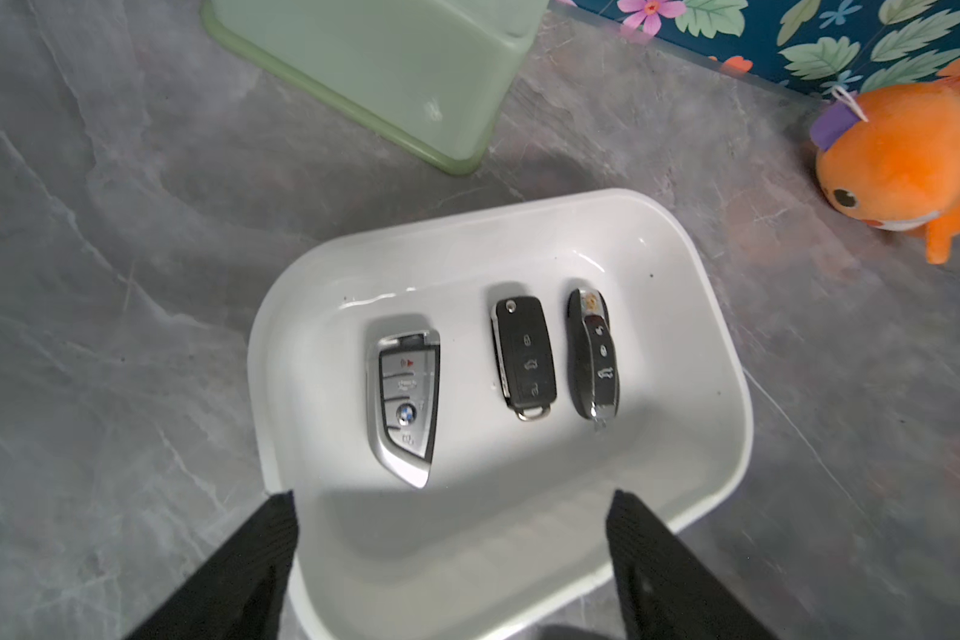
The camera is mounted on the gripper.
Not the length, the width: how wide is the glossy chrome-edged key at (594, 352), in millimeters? roughly 28 mm
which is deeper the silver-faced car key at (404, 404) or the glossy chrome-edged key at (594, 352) The glossy chrome-edged key sits farther back.
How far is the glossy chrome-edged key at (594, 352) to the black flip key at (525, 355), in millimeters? It's about 46 mm.
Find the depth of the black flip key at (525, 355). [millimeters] Estimated at 238 mm.
